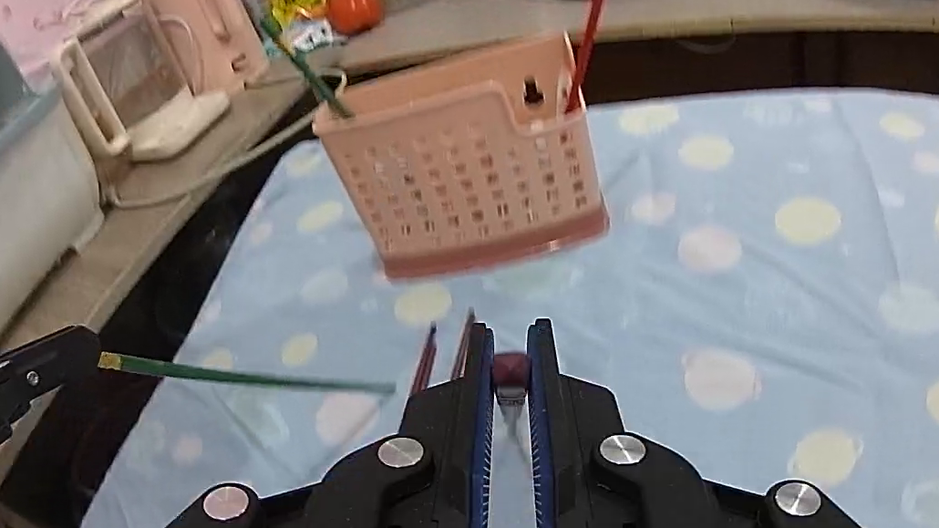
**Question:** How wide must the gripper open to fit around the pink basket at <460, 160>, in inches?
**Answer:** Approx. 7 inches

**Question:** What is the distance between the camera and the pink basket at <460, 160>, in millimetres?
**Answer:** Approx. 385 millimetres

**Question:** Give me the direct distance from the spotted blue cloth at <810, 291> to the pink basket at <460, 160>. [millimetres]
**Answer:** Approx. 252 millimetres

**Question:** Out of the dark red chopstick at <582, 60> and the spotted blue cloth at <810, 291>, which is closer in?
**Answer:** The spotted blue cloth

